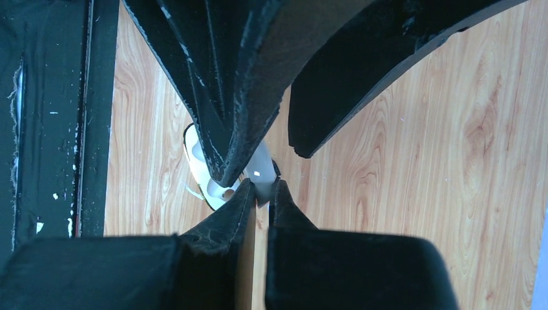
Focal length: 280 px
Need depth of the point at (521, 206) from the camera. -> The camera is 18.5 inches from the point at (521, 206).
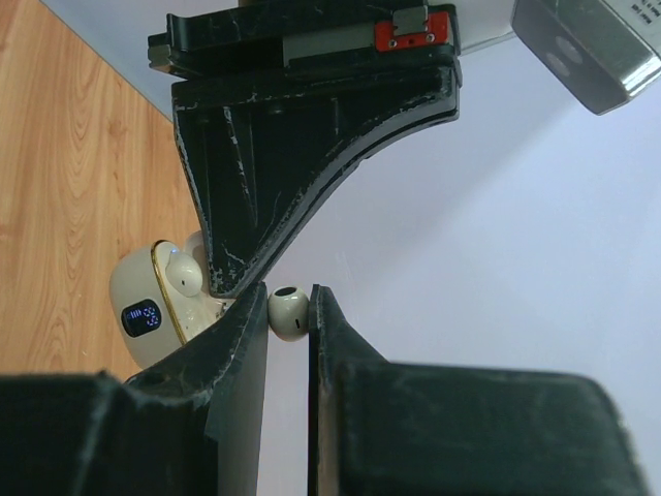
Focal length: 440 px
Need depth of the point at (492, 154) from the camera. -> The camera is 28.6 inches from the point at (492, 154).
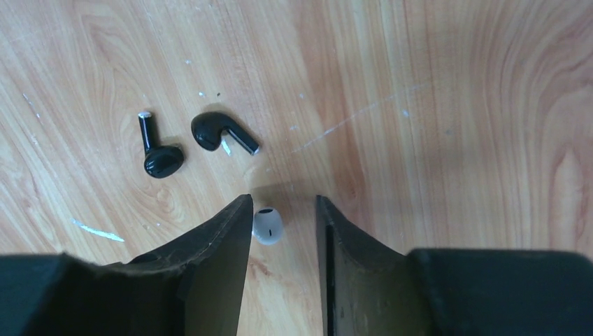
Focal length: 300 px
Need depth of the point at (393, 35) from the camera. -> The camera is 4.5 inches from the point at (393, 35).
